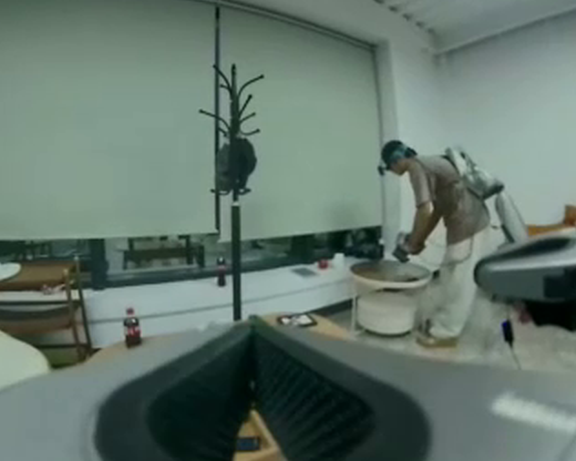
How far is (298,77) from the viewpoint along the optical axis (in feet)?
6.653

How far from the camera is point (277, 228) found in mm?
2110

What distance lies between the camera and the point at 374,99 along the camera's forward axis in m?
2.524

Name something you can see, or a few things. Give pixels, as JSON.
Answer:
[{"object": "wooden table", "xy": [256, 449]}]

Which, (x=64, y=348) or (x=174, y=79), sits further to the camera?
(x=174, y=79)

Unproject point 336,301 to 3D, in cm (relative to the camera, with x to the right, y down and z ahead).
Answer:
(39.7, 58.1, 226.6)

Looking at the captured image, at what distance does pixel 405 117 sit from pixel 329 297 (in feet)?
6.025

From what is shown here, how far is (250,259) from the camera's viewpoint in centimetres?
227.4

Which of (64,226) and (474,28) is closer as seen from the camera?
(64,226)

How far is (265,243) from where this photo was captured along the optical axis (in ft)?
7.705

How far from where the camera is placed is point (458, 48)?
2621 mm

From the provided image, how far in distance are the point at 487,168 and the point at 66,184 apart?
12.548 feet

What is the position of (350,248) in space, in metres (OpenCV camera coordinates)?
(0.621, 0.185, 2.749)

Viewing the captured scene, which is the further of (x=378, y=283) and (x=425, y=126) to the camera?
(x=425, y=126)

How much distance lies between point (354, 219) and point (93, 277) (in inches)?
84.35

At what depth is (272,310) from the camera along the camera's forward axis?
194.5cm

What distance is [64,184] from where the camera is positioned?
1282 mm

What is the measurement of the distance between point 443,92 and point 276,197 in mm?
2582
